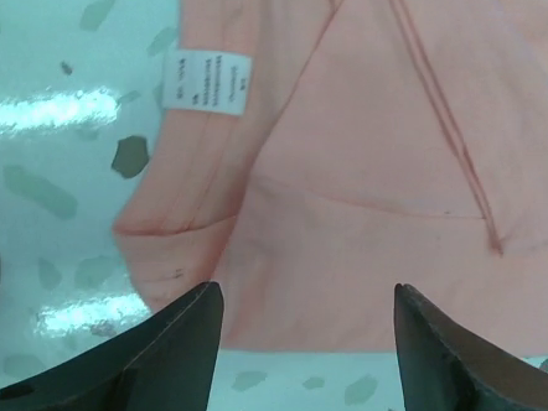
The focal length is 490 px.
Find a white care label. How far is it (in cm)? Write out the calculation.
Location: (205, 79)
Opposite edges: (165, 76), (248, 85)
Span in pixels = √((248 - 165)² + (85 - 76)²) = 83 px
Real span ≈ 3.5 cm
Depth = focal length × real span / span in pixels = 490 × 3.5 / 83 = 20.7 cm
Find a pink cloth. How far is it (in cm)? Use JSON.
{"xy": [486, 84], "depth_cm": 24.1}
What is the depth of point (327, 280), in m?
0.240
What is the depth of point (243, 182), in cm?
21.9
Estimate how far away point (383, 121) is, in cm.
23.1
